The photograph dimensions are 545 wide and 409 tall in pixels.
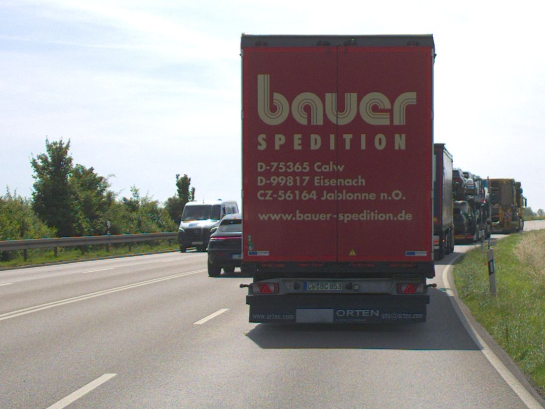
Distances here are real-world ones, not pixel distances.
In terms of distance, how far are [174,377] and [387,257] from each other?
660 cm

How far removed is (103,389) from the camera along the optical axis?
49.8ft

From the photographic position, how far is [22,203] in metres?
66.6

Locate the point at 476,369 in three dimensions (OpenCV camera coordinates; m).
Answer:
(2.04, 1.64, 17.28)

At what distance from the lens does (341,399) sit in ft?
47.3

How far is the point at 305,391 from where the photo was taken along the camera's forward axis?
15189mm

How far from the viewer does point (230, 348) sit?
20.0 m

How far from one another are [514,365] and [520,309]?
8.76 metres

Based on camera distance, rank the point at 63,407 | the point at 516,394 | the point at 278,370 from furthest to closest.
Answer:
the point at 278,370
the point at 516,394
the point at 63,407

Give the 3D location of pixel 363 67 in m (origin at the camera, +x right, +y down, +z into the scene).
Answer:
(1.18, -1.76, 22.49)

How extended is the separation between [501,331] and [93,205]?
177 feet

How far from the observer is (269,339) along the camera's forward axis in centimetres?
2193

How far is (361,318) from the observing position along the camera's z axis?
73.9ft

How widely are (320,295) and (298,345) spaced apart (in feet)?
14.9

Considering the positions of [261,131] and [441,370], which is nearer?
[441,370]

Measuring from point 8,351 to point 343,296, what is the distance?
23.1ft

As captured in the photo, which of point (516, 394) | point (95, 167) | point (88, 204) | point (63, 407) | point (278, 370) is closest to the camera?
point (63, 407)

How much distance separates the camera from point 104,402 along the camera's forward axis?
1420 cm

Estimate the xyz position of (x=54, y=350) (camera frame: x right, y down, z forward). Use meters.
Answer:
(-2.48, 1.65, 19.83)

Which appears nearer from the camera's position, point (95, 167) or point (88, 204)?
point (88, 204)

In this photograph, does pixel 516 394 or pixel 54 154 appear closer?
pixel 516 394

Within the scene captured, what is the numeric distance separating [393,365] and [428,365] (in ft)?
1.17

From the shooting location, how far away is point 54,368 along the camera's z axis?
17.5 meters
